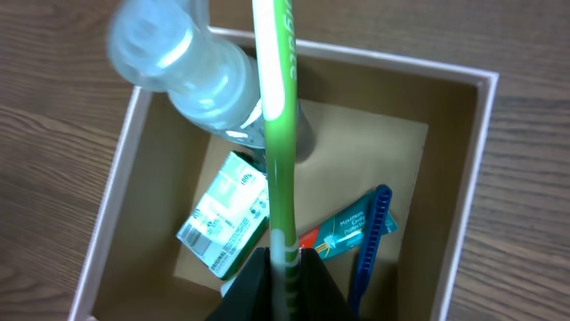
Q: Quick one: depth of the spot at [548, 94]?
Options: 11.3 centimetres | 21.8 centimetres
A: 21.8 centimetres
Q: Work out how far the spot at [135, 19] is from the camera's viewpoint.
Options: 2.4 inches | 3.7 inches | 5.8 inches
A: 3.7 inches
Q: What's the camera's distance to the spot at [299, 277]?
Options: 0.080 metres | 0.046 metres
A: 0.080 metres
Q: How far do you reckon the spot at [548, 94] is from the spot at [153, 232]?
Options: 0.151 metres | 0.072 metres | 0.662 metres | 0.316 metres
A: 0.316 metres
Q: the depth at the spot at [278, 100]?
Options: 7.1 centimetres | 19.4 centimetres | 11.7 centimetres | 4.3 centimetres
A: 7.1 centimetres
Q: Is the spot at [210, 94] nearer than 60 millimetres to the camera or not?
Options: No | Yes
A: No
